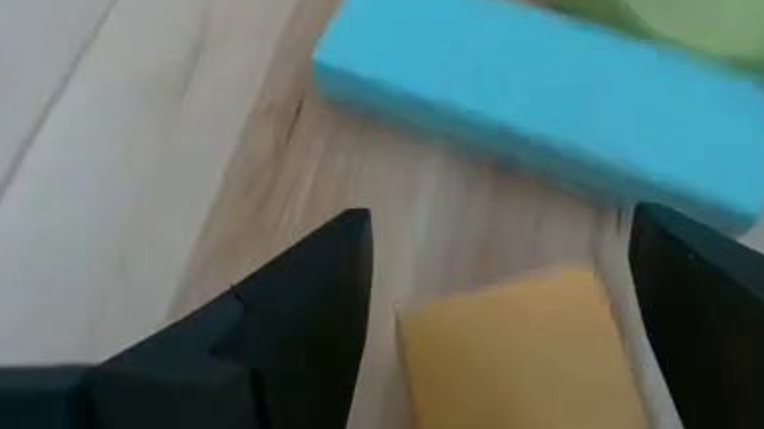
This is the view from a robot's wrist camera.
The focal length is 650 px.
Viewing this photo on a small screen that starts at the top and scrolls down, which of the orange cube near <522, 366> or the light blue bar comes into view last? the orange cube
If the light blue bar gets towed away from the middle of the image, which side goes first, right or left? right
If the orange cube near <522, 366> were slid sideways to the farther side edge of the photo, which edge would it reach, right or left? left
